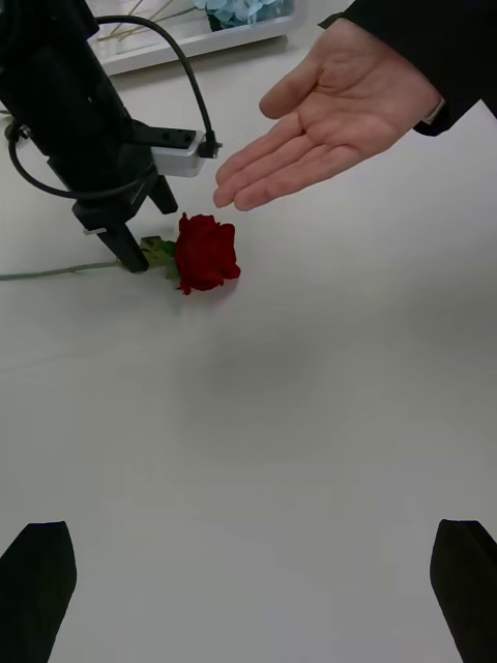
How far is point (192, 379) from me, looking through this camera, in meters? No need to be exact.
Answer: 0.42m
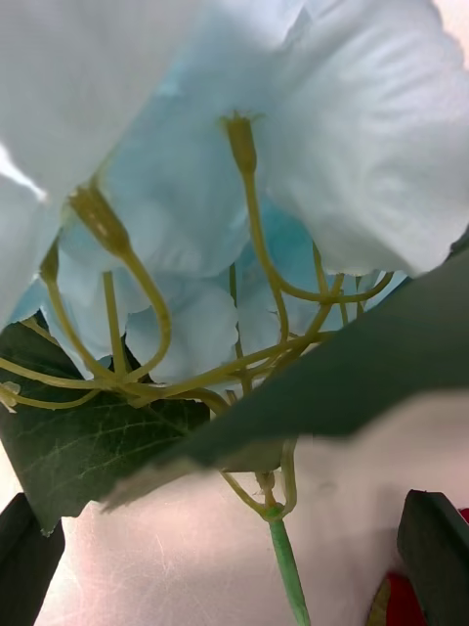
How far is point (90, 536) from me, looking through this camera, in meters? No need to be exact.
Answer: 0.13m
